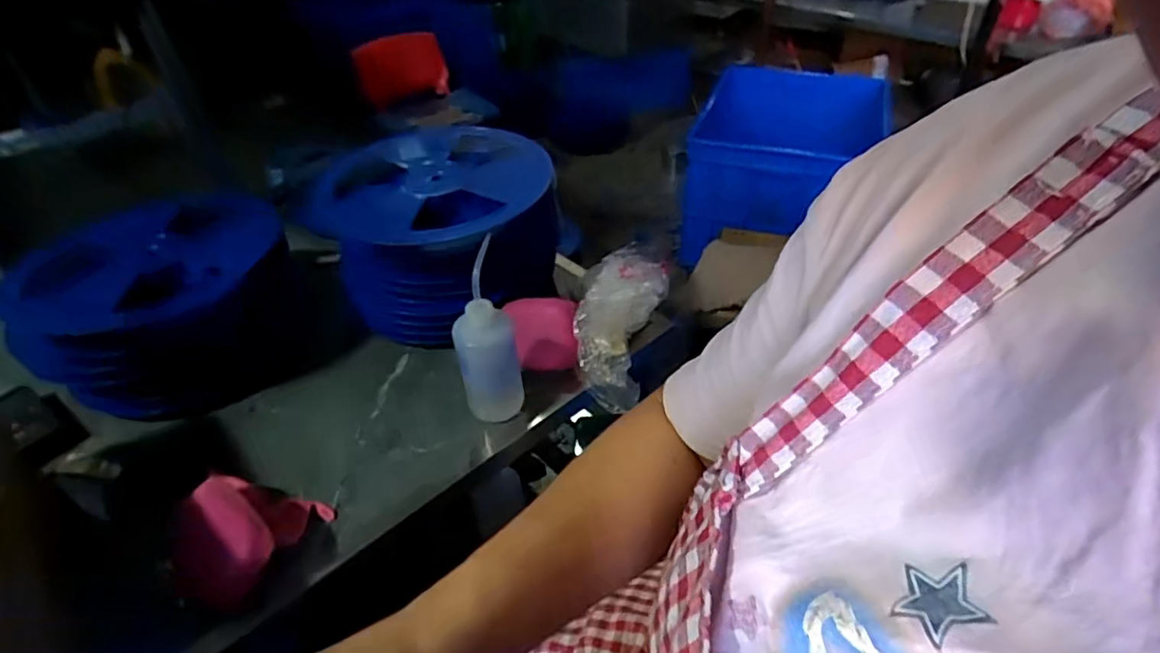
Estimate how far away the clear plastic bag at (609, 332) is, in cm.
80.6
